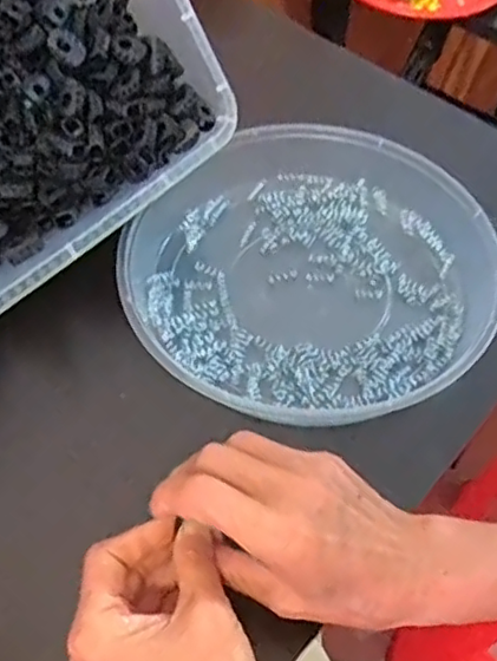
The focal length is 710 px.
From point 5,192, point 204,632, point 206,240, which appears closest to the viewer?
point 204,632

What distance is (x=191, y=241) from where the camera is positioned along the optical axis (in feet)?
1.61

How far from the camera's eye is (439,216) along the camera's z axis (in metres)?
0.49

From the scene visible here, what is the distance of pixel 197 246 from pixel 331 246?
0.299 feet

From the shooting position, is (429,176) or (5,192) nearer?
(5,192)

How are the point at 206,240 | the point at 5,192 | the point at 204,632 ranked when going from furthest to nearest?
1. the point at 206,240
2. the point at 5,192
3. the point at 204,632

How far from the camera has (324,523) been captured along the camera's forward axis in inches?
11.49

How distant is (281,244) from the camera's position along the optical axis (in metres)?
0.49

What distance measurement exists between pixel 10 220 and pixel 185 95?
0.13m

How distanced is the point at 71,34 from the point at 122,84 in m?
0.04

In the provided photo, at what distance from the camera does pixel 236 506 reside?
0.938 feet

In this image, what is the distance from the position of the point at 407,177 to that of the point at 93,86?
0.718 ft

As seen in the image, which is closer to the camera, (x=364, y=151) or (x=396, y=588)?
(x=396, y=588)

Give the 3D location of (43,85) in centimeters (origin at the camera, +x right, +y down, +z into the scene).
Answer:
(-12.0, -14.2, 43.5)

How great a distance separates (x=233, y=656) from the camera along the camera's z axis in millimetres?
282

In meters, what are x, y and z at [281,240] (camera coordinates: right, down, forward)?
(0.023, -0.062, 0.496)

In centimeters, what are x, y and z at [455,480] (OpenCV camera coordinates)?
(35.4, 25.7, 118.6)

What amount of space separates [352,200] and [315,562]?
0.30m

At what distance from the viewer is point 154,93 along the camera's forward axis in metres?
0.45

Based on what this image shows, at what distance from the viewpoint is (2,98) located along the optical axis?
432 mm

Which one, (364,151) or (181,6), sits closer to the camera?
(181,6)

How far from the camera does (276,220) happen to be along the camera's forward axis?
1.664 feet

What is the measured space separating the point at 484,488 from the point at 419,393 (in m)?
0.87
